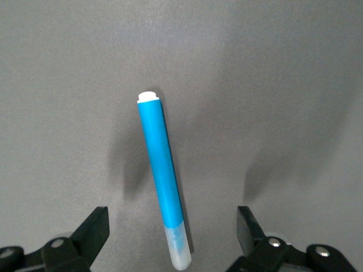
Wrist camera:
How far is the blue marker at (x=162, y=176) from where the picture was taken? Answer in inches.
6 in
